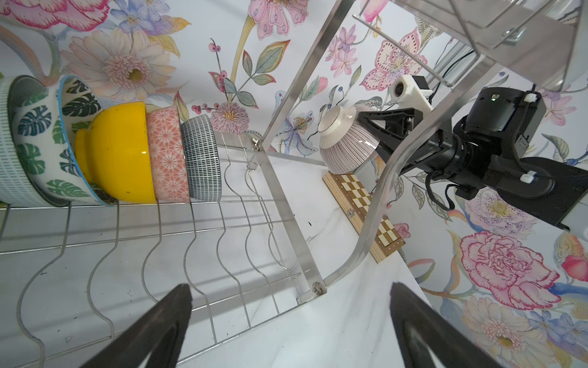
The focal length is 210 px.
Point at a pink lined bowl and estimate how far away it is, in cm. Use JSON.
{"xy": [347, 149], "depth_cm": 29.7}
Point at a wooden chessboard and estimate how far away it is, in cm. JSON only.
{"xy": [359, 197], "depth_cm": 56.2}
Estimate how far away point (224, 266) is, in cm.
28.9
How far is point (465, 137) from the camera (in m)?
0.294
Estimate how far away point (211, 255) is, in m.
0.291
